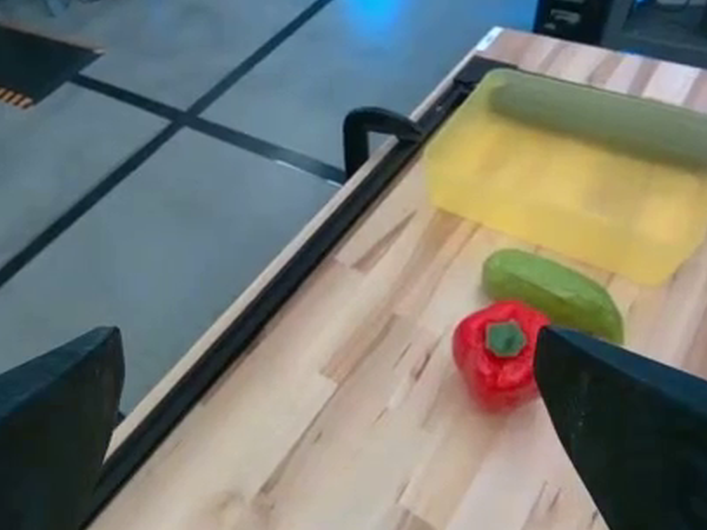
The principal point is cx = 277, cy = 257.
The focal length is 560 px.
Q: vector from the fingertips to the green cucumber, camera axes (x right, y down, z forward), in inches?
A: [8.2, -0.1, 15.2]
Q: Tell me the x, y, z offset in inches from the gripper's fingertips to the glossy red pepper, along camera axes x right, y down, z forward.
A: [6.2, 1.4, 12.5]
